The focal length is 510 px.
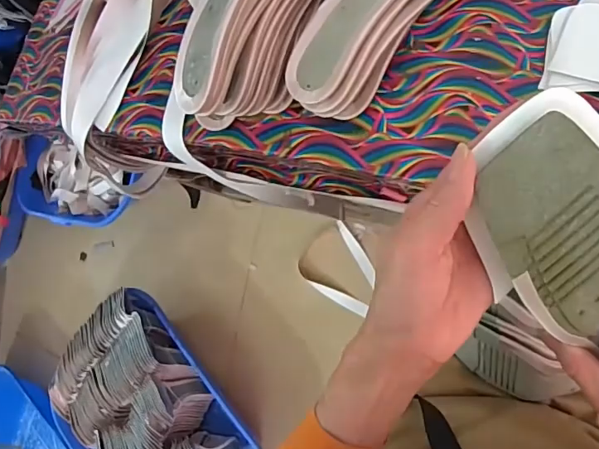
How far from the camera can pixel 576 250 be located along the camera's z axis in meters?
0.235

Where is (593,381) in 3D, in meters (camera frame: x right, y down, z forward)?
(0.178, 0.095, 0.264)

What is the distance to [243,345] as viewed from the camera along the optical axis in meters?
1.232

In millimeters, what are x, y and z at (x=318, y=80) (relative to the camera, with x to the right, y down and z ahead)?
(11, -111, 386)

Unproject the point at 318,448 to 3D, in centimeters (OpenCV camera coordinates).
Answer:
(0.8, 15.2, 32.7)

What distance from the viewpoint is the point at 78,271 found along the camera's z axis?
1.480 metres

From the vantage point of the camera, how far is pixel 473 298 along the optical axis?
0.901 feet

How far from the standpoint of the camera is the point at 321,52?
38.2 cm

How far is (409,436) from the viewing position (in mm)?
398

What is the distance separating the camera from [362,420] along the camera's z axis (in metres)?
0.303

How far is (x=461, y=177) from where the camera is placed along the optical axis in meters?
0.250

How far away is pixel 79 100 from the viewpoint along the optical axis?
52.4 centimetres

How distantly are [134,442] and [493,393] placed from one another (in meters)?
0.899
